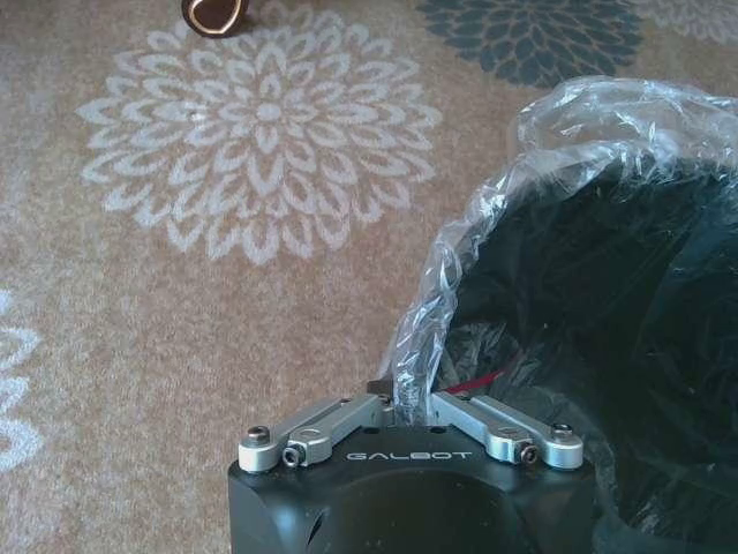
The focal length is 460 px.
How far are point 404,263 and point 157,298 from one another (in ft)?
0.864

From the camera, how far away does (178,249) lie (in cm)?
49.1

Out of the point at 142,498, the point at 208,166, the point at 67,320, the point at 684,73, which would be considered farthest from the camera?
the point at 684,73

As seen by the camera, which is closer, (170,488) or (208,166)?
(170,488)

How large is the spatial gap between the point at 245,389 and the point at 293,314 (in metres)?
0.089

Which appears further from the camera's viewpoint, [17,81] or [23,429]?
[17,81]

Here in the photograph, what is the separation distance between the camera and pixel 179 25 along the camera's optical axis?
637 millimetres

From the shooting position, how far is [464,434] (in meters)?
0.147

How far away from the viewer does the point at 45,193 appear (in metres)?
0.503

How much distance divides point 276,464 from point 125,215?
1.522ft

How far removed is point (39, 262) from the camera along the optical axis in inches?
18.43

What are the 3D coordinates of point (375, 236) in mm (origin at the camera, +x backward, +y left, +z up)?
(-523, -5, 55)

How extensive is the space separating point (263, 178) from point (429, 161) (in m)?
0.208

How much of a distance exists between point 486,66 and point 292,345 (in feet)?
1.639

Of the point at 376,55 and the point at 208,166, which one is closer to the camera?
the point at 208,166

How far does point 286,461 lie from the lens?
13.0 centimetres

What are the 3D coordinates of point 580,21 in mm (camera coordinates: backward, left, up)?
(-733, -341, 427)

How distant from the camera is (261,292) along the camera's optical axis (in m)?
0.479

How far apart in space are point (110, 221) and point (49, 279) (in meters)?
0.086

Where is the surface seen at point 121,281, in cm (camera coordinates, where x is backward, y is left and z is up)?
(-46.9, 25.9, 0.3)

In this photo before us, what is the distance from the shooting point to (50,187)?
50.7 cm

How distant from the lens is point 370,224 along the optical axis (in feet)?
1.735

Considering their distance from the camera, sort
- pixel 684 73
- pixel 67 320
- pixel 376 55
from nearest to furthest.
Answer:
1. pixel 67 320
2. pixel 376 55
3. pixel 684 73
